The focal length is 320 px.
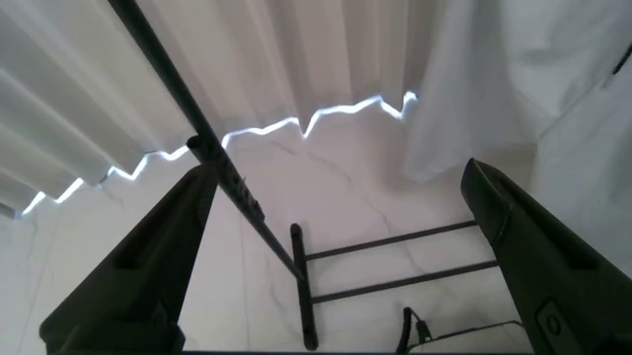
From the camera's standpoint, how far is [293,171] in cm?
129.0

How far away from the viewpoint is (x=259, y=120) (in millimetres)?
1382

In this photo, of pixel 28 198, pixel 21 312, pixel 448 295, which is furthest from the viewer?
pixel 28 198

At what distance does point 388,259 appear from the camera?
1.054m

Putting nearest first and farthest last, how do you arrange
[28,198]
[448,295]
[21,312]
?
[448,295]
[21,312]
[28,198]

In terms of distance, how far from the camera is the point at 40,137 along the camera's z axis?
1163 millimetres

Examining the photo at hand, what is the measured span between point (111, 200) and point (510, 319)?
4.951 feet

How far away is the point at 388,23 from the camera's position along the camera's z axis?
1.098 meters

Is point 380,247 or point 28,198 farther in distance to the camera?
point 28,198

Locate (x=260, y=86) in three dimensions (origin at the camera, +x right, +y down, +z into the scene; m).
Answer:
(-0.207, -0.366, 1.235)

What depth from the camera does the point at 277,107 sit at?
1.348 metres

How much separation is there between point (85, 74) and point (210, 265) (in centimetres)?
75.9

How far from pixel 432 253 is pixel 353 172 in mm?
413

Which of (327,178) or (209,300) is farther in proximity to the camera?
(327,178)

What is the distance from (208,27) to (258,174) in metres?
0.560

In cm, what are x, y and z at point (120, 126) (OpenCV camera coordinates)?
(-76.0, -21.6, 125.5)

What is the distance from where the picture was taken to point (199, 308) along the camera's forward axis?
1.059 meters

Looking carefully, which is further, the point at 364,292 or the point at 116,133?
the point at 116,133

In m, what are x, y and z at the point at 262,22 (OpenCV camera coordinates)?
(-0.165, -0.507, 1.014)

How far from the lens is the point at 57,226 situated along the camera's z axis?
131.0cm

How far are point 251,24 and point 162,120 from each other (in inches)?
21.12

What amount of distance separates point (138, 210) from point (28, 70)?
0.585 m

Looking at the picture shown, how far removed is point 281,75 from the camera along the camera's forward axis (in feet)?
3.915
